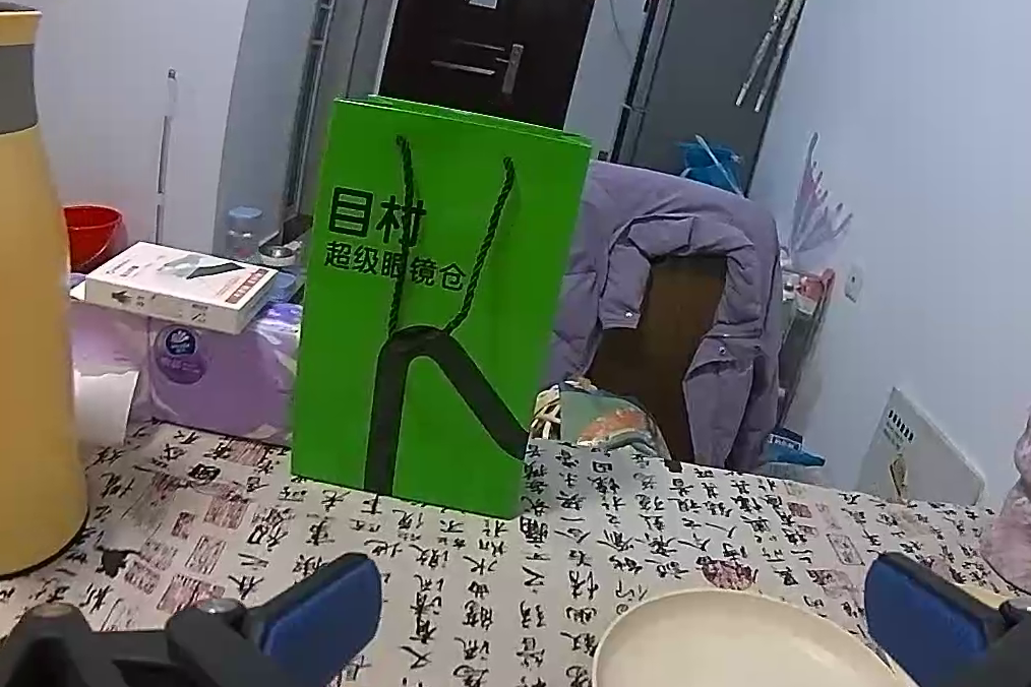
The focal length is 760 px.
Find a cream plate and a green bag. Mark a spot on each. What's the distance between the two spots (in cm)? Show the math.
Cream plate: at (699, 675), depth ≈ 44.4 cm
Green bag: at (444, 211), depth ≈ 47.2 cm
Offset in the image plane ≈ 33.3 cm
Depth offset = 47.2 - 44.4 = 2.8 cm
Total distance = √(offset in the image plane² + depth offset²) = √(33.3² + 2.8²) = 33.4 cm
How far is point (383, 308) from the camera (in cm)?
49.2
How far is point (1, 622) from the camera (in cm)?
30.0
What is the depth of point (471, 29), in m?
4.375
